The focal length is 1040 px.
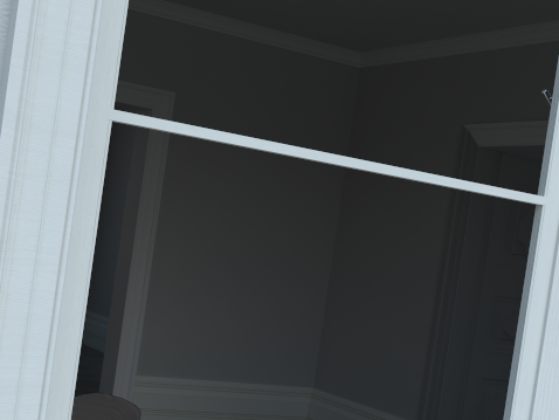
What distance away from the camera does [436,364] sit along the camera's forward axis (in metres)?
6.30

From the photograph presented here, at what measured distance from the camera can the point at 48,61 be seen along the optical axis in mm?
1459

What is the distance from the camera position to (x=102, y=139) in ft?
5.47

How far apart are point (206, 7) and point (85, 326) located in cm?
534

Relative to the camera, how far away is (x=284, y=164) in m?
7.18

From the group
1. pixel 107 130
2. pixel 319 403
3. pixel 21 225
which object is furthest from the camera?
pixel 319 403

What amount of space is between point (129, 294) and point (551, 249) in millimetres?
4665

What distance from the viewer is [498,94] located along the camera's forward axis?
6248 millimetres

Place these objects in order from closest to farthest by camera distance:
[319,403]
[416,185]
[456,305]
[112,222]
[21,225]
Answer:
1. [21,225]
2. [456,305]
3. [416,185]
4. [319,403]
5. [112,222]

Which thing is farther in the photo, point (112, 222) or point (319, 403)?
point (112, 222)

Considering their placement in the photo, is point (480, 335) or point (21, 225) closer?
point (21, 225)

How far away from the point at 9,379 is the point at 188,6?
5.42 meters

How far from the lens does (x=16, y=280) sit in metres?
1.44

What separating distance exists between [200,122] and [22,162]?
5417 mm

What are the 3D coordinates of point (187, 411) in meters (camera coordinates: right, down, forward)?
(-0.61, 1.34, 6.82)

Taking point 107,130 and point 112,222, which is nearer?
point 107,130

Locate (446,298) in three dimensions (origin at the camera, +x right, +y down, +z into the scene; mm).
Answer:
(1004, 540, 6324)

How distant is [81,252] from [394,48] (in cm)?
562

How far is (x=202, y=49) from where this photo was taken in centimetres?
682

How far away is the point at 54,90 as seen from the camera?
1.47 metres

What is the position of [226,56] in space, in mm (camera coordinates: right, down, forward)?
(-355, -1006, 6910)

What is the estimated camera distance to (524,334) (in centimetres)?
218

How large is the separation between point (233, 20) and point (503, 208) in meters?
2.11
